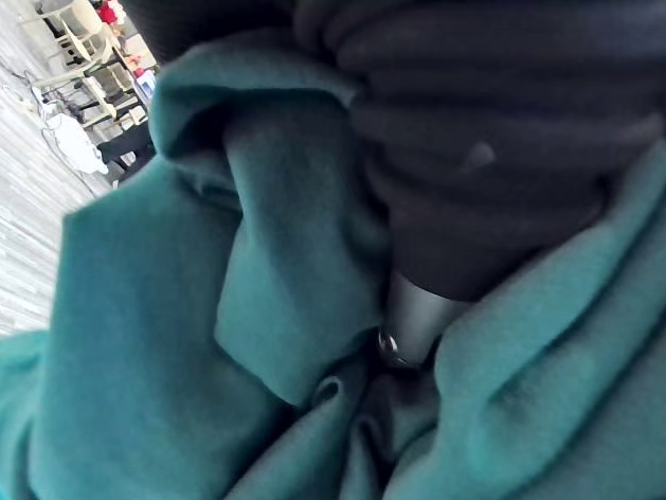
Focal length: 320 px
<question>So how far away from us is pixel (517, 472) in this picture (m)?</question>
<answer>Around 0.061 m.</answer>
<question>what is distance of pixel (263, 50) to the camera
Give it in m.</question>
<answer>Looks like 0.063 m.</answer>
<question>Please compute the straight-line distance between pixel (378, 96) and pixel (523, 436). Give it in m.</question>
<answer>Roughly 0.071 m in a straight line.</answer>
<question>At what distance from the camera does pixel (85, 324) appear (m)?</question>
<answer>Around 0.069 m.</answer>
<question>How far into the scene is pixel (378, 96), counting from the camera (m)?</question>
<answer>Roughly 0.064 m.</answer>
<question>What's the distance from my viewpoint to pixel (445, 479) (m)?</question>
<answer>Looks like 0.066 m.</answer>
